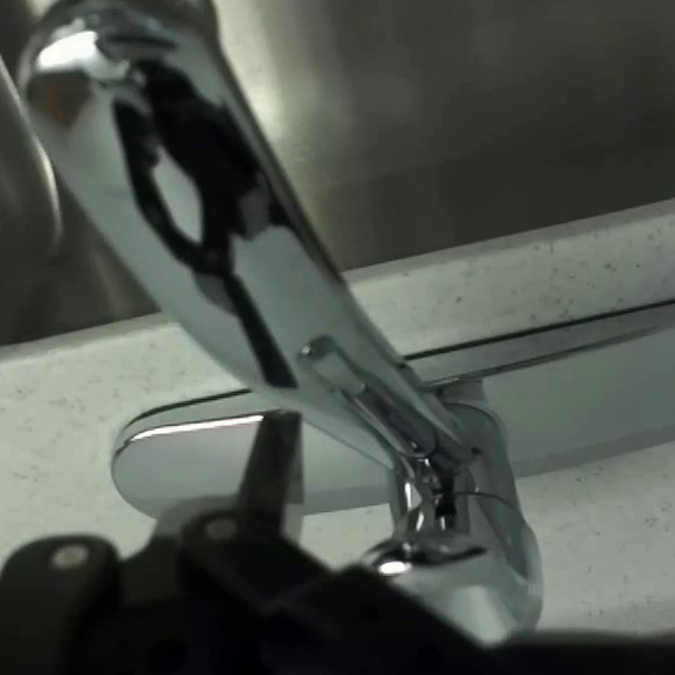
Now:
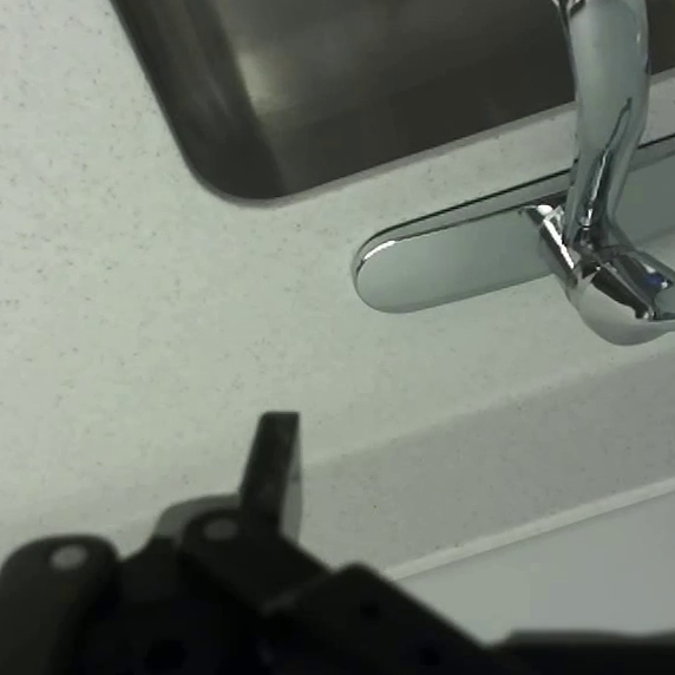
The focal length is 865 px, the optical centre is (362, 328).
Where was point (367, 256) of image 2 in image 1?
[126, 443]
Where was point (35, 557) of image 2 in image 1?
on the gripper
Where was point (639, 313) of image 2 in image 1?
hidden
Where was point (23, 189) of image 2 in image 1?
out of view
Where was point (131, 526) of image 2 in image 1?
out of view
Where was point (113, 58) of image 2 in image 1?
out of view
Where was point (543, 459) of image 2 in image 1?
out of view
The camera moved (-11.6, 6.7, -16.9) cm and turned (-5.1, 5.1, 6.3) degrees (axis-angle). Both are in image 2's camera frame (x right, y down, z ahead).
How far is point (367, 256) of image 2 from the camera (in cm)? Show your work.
Match in image 1: (126, 443)
Lens distortion: small
With the camera's turn undone = (126, 443) rotated by (5.1, -5.1, -6.3) degrees = (54, 397)
Shift in x = 54 - 367 = -313 px
Pixels from centre = 54 - 362 = -308 px
Depth = (focal length × move right - pixels from centre × move ahead) / shift = (865 × (-11.6) - (-308) × (-16.9)) / (-313) = (-10034 - 5205.2) / (-313) = -15239.2 / (-313) = 48.7 cm
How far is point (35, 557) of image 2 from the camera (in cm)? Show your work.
Match in image 1: it moves with the camera, so can't triangulate
Depth ≈ 10.6 cm
